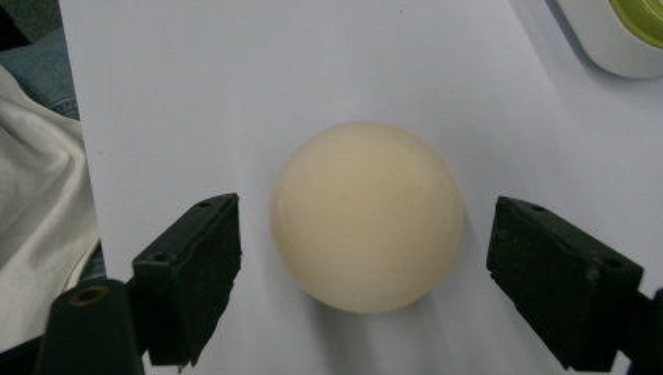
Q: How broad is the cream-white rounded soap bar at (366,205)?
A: 6.4 cm
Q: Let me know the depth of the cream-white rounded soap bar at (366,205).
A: 11.2 cm
